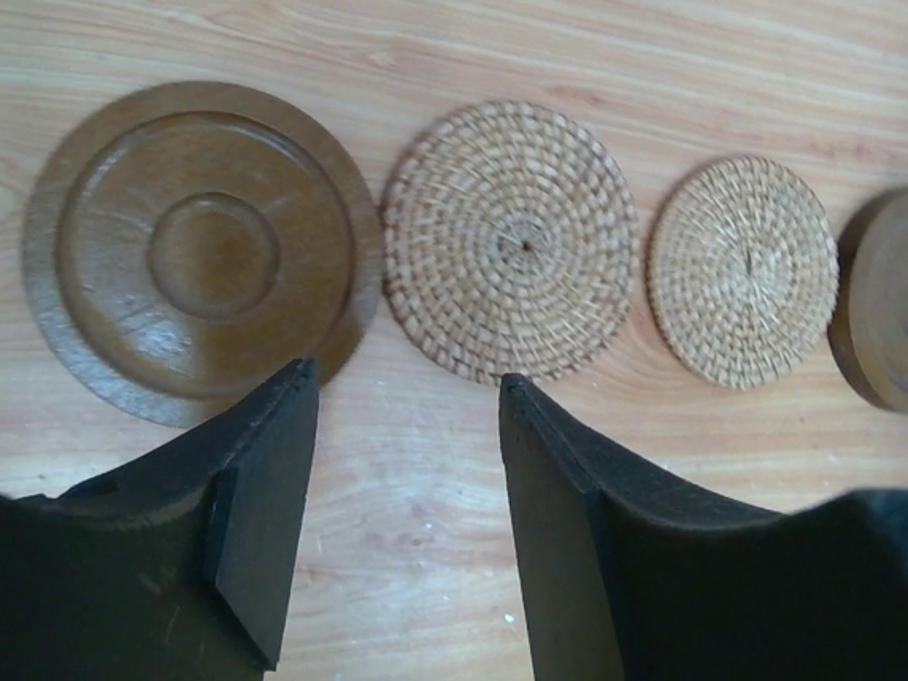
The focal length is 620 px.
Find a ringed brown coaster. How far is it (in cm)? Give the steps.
Pixel: (203, 237)
Edge pixels: (31, 303), (367, 191)
Apparent span = sqrt((367 - 31)^2 + (303 - 191)^2) = 354 px
True span: about 10.9 cm
Depth = focal length * true span / apparent span = 620 * 10.9 / 354 = 19.1 cm
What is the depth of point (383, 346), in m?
0.221
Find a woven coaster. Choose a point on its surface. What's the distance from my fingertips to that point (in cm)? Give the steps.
Where the fingertips would meet: at (406, 383), depth: about 14.9 cm
Woven coaster: at (743, 251), depth: about 26.2 cm
Forward = object depth - fingertip depth = 26.2 - 14.9 = 11.3 cm
Right of the fingertips: about 14.3 cm
Down from the fingertips: about -4.1 cm
Distance = sqrt(forward^2 + right^2 + down^2) = sqrt(11.3^2 + 14.3^2 + (-4.1)^2) = 18.7 cm
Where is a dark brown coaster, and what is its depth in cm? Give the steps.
Pixel: (870, 319)
Edge pixels: (869, 203), (869, 400)
Apparent span = 400 - 203 = 197 px
True span: about 9.2 cm
Depth = focal length * true span / apparent span = 620 * 9.2 / 197 = 29.0 cm
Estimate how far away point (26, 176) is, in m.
0.188
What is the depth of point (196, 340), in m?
0.195
